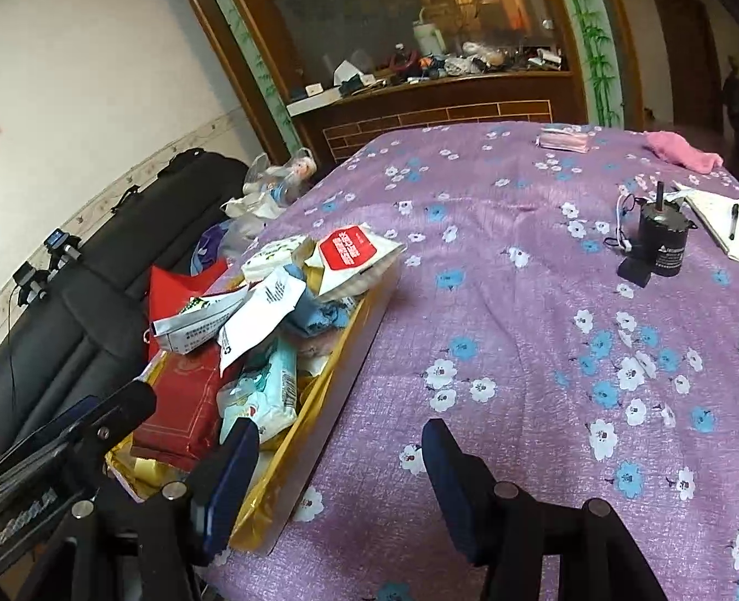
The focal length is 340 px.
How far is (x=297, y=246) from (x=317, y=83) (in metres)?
1.372

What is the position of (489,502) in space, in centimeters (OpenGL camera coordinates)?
(3.1, -4.9, -6.9)

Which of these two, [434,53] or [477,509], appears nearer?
[477,509]

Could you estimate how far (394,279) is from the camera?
31.6 centimetres

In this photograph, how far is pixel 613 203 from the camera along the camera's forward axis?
0.327 metres

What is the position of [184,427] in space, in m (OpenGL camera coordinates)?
(-0.116, -0.078, -0.177)

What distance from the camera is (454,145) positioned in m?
0.596

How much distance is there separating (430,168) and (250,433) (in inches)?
21.06

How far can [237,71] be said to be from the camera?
125.8 centimetres

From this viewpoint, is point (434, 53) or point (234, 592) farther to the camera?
point (434, 53)

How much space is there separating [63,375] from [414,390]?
1067 mm

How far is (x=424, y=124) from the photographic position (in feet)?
3.771

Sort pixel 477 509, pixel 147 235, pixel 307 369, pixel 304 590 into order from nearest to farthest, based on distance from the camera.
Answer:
1. pixel 477 509
2. pixel 304 590
3. pixel 307 369
4. pixel 147 235

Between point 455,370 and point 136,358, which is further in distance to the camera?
point 136,358

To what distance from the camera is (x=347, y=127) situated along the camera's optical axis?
129.6cm

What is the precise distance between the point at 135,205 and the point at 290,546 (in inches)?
51.93

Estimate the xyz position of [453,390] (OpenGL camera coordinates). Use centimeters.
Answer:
(5.8, -6.1, -22.1)

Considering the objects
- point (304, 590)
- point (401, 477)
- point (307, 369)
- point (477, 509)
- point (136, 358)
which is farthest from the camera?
point (136, 358)

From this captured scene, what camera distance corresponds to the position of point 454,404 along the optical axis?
0.695ft

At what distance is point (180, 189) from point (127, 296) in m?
0.499

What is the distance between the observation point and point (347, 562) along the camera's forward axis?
14.3 cm

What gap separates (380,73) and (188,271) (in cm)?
108.7

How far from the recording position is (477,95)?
100.0 cm
